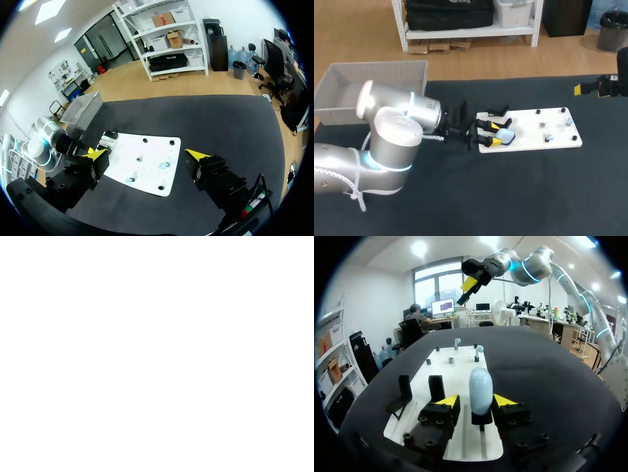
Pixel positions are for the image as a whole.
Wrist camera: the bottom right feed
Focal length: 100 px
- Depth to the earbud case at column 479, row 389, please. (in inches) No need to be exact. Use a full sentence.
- Along the camera's viewing axis, the earbud case at column 479, row 389 is 4 inches out.
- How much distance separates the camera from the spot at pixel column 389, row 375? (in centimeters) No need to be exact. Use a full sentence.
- The spot at pixel column 389, row 375 is at a depth of 21 centimeters.
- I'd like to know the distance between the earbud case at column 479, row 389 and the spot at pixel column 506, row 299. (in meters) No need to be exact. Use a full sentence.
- Between the earbud case at column 479, row 389 and the spot at pixel column 506, row 299, the distance is 2.83 meters.
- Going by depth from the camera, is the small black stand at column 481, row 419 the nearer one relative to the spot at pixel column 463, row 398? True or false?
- True.
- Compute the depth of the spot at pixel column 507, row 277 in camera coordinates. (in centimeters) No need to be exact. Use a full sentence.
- The camera is separated from the spot at pixel column 507, row 277 by 204 centimeters.
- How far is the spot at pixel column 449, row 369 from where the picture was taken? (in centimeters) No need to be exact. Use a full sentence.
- Seen from the camera, the spot at pixel column 449, row 369 lies at a depth of 21 centimeters.
